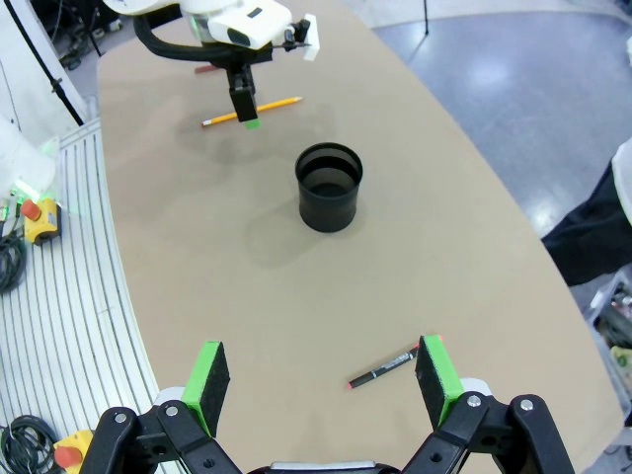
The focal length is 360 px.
additional distance the spot at pixel (407, 37) beyond the spot at pixel (38, 40) (centimetres) = 90.2
camera range to the yellow-orange pencil at (277, 104) (centimetres) = 59.2
the spot at pixel (247, 181) depth value (centimetres) = 53.8
estimated depth of the spot at pixel (51, 415) (centimetres) = 51.6
